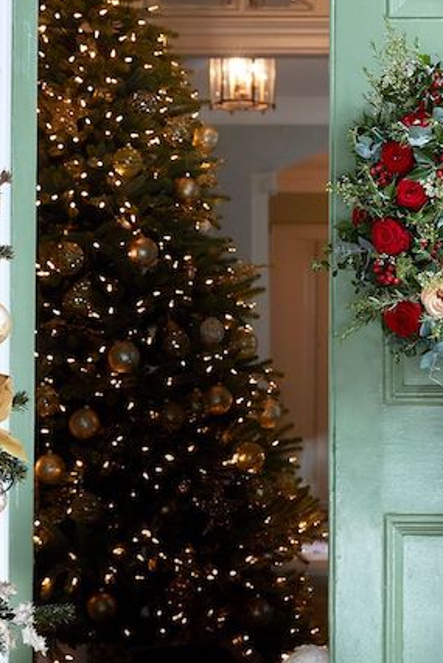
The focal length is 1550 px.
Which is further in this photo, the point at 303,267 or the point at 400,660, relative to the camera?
the point at 303,267

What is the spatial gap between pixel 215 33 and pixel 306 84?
1323mm

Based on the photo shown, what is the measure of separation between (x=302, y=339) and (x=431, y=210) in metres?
7.57

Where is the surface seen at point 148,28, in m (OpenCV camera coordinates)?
(-0.27, -1.14, 5.97)

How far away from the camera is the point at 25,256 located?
14.1ft

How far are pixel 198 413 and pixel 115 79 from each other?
128 cm

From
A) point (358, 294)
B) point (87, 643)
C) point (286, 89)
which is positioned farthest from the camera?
point (286, 89)

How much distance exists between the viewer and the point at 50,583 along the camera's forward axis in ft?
17.8

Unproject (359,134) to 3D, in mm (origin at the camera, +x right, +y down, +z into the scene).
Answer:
(352, -500, 3960)

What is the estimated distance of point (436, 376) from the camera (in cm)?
404

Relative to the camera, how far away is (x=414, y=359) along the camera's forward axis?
4046mm

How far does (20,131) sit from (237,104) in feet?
16.9

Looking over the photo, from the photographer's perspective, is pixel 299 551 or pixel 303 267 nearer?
pixel 299 551

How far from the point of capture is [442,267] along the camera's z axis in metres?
3.80

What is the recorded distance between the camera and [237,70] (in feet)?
30.5

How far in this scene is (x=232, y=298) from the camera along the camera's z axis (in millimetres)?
5955

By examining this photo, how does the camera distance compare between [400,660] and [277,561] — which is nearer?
[400,660]

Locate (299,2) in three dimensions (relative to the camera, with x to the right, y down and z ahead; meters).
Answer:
(0.47, -1.97, 9.43)

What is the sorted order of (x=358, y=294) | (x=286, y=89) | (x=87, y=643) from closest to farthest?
1. (x=358, y=294)
2. (x=87, y=643)
3. (x=286, y=89)

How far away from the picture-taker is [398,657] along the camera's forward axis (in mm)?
4037

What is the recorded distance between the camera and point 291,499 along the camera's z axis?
579 cm

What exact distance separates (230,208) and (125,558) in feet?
17.7

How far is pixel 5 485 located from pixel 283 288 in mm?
8297
